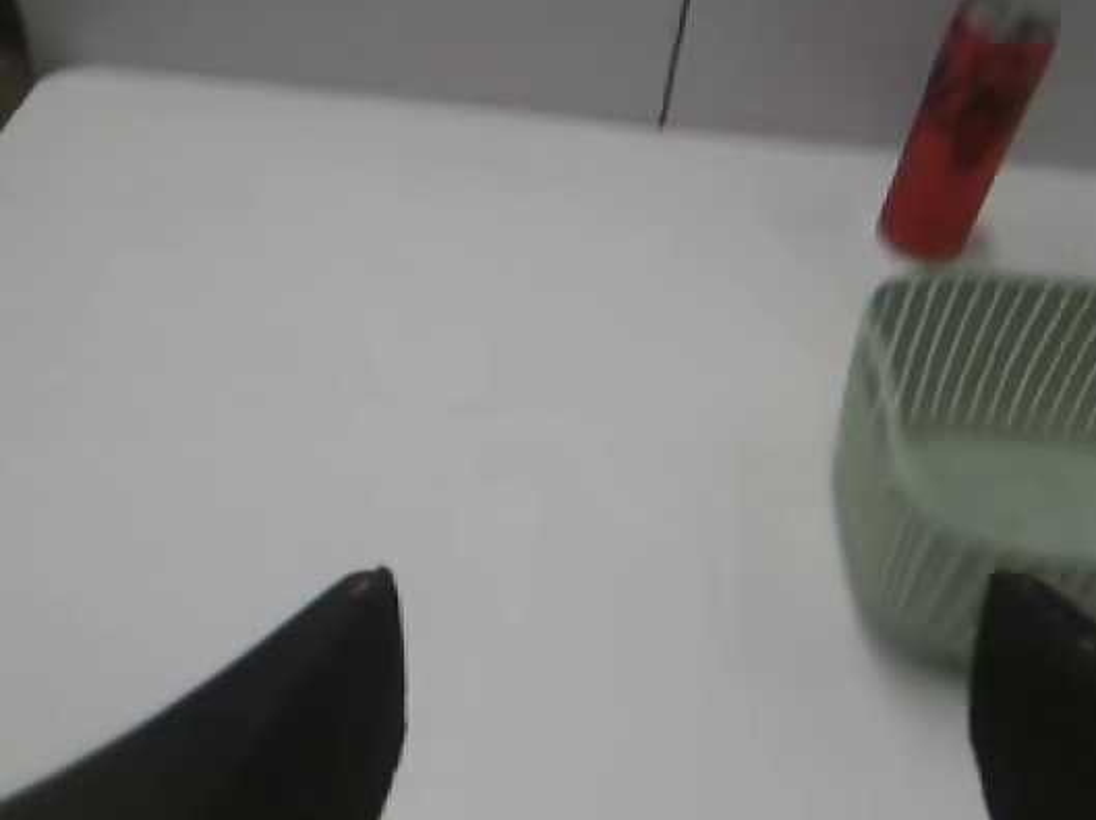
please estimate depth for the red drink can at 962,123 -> Its depth is about 60.2 cm.
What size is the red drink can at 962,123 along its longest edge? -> It's 16.4 cm long.
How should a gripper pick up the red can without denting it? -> Grip its sides gently and keep it upright.
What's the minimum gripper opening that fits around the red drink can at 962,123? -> My estimate is 5.6 cm.
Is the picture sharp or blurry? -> Blurry
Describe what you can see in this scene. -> A white tabletop fills most of the view, with a pale green ribbed basket at the right edge and a red can standing behind it. Two dark gripper fingers show at the bottom of the picture. A grey surface is visible beyond the far edge of the table.
